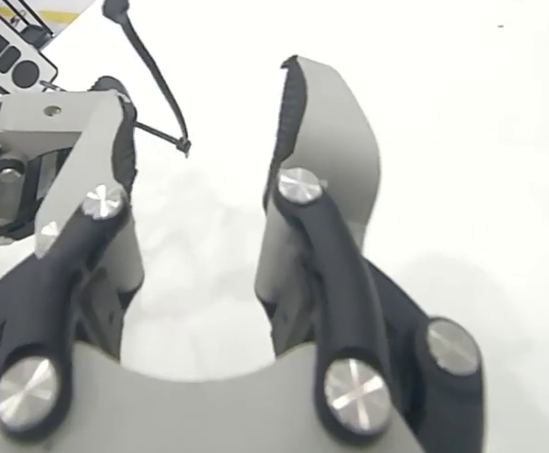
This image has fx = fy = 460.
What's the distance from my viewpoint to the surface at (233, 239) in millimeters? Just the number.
271
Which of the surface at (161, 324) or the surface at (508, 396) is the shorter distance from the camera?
surface at (508, 396)
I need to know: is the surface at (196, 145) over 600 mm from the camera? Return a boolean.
false
